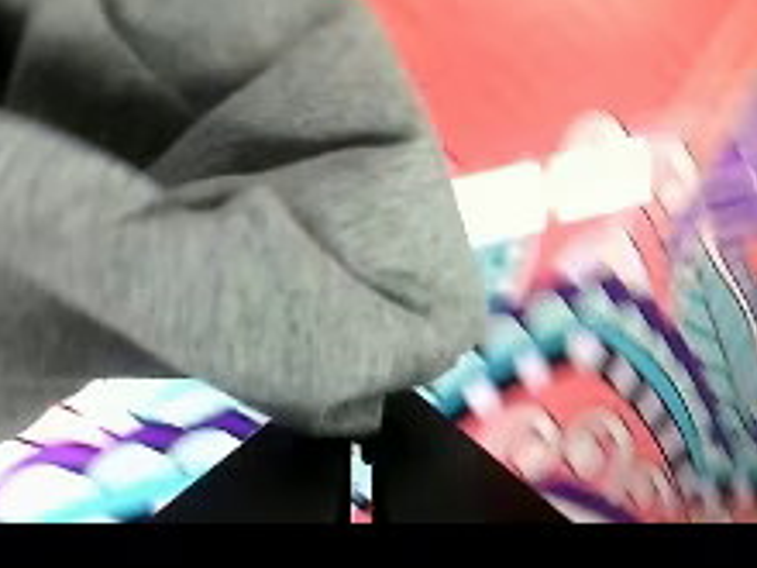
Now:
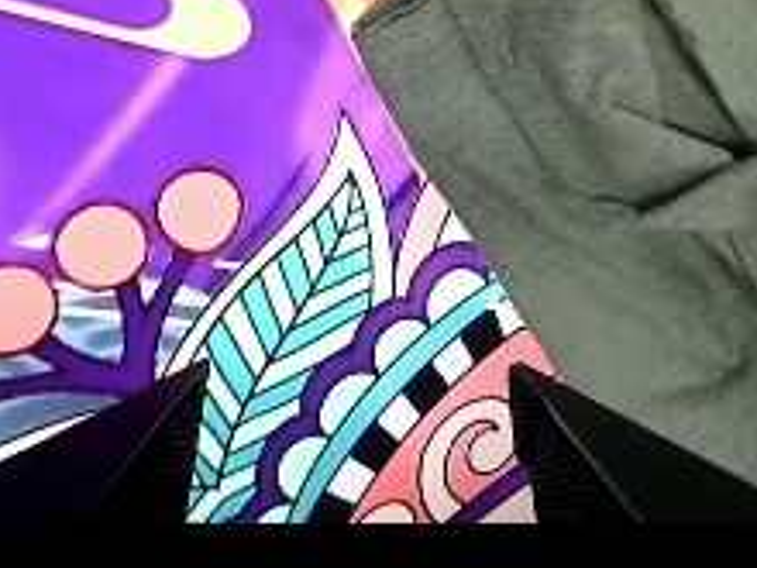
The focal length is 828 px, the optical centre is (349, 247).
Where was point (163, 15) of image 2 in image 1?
out of view
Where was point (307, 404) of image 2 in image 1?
out of view
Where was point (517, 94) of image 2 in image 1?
out of view
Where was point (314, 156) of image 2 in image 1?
out of view
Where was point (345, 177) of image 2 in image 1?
out of view
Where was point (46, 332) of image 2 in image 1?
out of view
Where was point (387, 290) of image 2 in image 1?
out of view
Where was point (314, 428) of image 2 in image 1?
out of view
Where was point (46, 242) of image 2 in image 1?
out of view
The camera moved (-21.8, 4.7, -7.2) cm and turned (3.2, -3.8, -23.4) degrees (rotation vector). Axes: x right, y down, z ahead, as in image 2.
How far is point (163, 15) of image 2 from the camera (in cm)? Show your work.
Same point in image 1: out of view, so can't triangulate
Estimated depth ≈ 29.0 cm
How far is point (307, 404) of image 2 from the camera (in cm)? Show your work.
Same point in image 1: out of view, so can't triangulate
Estimated depth ≈ 35.0 cm
